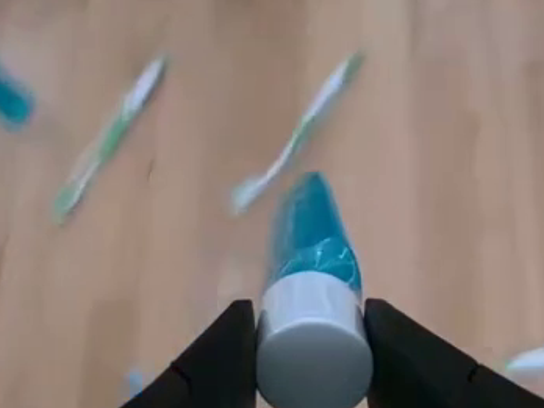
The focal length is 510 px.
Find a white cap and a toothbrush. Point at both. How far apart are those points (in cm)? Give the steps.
White cap: at (314, 352), depth ≈ 8.9 cm
Toothbrush: at (255, 185), depth ≈ 45.7 cm
Offset across the image ≈ 6.9 cm
Depth offset = 45.7 - 8.9 = 36.8 cm
Total distance = sqrt(offset across the image^2 + depth offset^2) = sqrt(6.9^2 + 36.8^2) = 37.4 cm
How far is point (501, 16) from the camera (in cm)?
46.1
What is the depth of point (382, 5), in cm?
48.4
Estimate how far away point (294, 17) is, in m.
0.50
